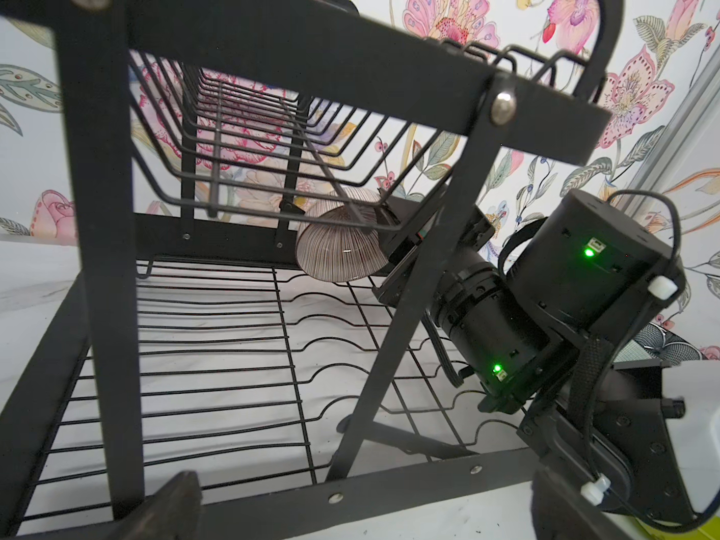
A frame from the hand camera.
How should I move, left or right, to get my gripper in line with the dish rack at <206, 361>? left
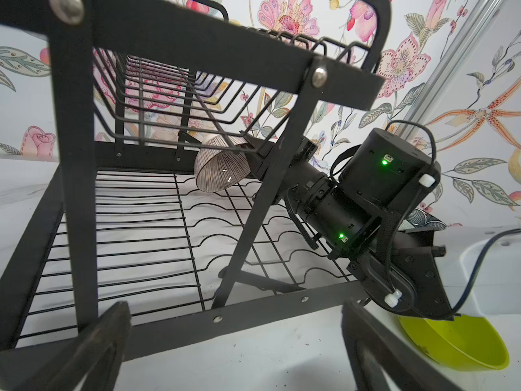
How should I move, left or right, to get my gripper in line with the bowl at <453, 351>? right
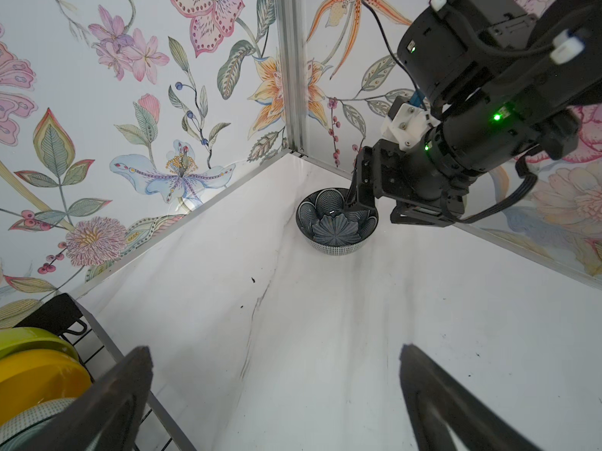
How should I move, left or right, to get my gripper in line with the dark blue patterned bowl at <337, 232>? right
